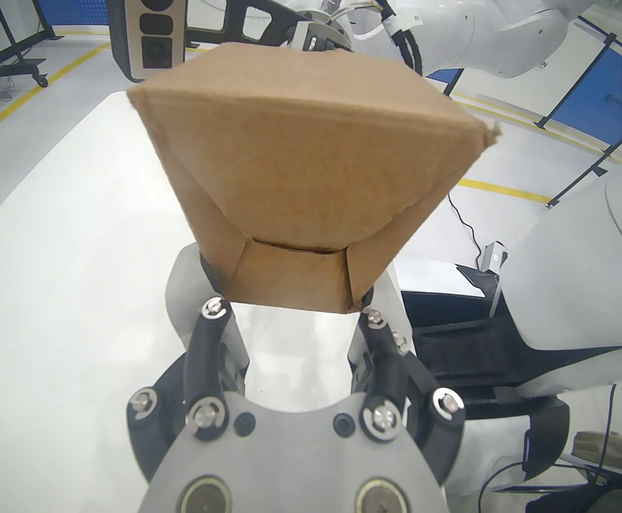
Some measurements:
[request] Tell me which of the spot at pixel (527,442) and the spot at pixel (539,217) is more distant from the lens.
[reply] The spot at pixel (539,217).
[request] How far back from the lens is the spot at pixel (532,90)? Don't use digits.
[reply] Ninety-seven inches.
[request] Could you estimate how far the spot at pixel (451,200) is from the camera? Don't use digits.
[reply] Sixty-one inches.
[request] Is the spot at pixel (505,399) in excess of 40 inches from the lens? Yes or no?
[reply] No.
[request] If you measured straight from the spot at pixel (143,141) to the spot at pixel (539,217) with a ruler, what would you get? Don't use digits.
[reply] Ninety-six inches.
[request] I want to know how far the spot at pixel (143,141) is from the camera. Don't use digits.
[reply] Seventeen inches.
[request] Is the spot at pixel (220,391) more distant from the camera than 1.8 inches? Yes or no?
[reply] Yes.
